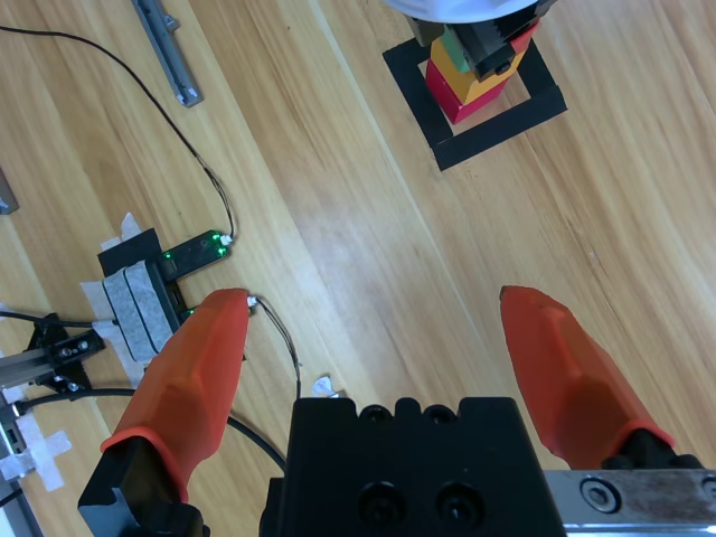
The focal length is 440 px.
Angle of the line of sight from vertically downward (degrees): 6
